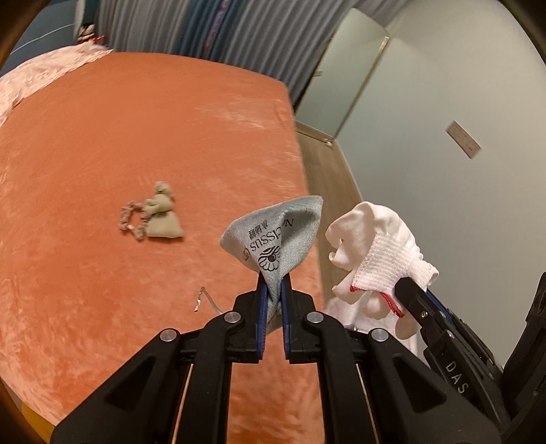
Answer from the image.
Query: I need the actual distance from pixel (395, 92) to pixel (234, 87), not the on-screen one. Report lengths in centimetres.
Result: about 127.5cm
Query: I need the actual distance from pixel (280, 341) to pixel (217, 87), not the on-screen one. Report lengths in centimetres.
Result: about 97.3cm
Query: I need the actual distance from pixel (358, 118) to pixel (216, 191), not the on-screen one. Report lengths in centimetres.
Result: about 179.0cm
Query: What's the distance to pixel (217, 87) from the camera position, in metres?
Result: about 0.788m
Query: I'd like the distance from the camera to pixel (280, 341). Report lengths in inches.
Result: about 11.7in
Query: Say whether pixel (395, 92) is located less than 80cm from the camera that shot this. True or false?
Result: false
